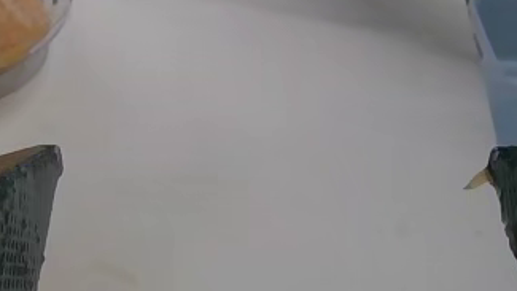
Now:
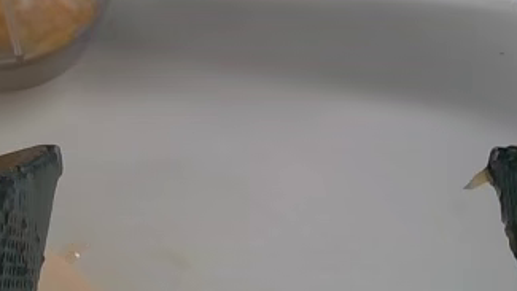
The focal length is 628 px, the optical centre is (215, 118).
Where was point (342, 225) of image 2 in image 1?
[287, 240]
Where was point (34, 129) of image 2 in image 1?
out of view
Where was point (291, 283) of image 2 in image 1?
out of view
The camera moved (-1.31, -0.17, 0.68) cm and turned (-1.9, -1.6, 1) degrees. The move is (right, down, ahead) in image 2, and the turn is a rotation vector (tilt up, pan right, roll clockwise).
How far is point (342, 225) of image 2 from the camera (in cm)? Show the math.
In image 1: (287, 240)
Lens distortion: small
With the camera's turn undone = (287, 240) rotated by (1.9, 1.6, -1) degrees = (306, 217)
Disparity in x = 306 - 342 = -36 px
Pixels from centre = 306 - 215 = 91 px
Depth = (focal length * move right - pixels from centre * move ahead) / disparity = (628 * (-1.31) - 91 * 0.68) / (-36) = (-822.68 - 61.88) / (-36) = -884.56 / (-36) = 24.6 cm
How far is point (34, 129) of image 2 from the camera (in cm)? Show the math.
In image 1: out of view, so can't triangulate
Depth by eye ≈ 26.9 cm
